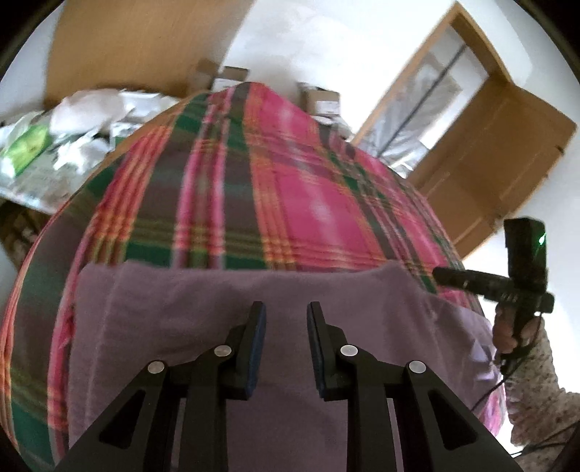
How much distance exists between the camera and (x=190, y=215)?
0.173m

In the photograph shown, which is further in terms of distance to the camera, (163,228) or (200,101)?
(200,101)

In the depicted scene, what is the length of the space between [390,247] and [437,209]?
5.077 feet

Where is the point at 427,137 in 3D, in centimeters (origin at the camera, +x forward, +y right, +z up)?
(154.1, 124.6, 101.1)

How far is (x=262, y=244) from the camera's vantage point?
192 mm

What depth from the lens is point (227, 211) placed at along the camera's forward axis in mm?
195

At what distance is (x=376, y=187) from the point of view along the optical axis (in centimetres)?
43.1

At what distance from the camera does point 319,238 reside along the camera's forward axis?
0.232 m

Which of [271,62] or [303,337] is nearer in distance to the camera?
[303,337]

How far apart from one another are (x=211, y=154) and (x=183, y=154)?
0.034 meters

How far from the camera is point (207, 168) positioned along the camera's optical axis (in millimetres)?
216

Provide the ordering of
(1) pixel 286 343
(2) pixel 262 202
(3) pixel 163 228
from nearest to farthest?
(1) pixel 286 343 → (3) pixel 163 228 → (2) pixel 262 202

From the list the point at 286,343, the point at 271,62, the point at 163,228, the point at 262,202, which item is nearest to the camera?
the point at 286,343

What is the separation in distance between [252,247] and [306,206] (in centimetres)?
10.3

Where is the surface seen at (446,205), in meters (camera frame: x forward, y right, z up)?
(1.361, 1.187, 0.331)

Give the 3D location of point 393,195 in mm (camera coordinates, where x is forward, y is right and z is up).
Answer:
(457, 235, 122)

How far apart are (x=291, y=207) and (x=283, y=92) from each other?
1.204m

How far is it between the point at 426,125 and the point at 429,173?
0.438 m

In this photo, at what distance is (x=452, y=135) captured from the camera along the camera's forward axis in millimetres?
1344

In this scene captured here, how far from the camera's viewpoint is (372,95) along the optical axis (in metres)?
1.076

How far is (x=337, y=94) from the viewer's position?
39.80 inches

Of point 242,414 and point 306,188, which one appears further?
point 306,188

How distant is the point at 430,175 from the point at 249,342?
2030mm
